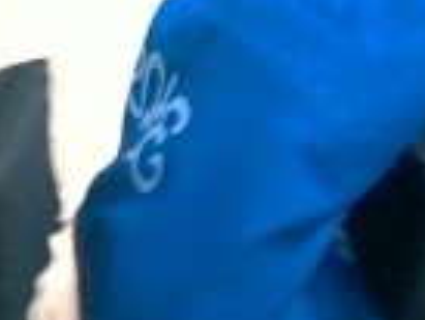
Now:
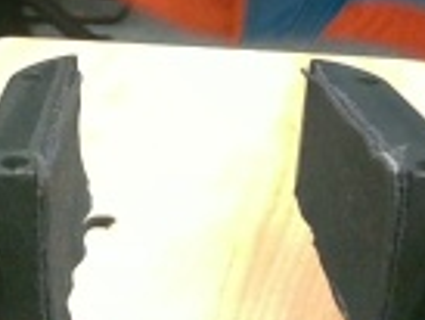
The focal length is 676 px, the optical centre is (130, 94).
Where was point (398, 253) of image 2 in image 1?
on the gripper
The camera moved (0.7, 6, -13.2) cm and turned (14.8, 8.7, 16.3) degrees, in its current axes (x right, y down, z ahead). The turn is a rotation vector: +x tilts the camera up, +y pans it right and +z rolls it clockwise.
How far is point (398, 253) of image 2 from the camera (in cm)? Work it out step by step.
In image 1: it moves with the camera, so can't triangulate
Depth ≈ 7.8 cm
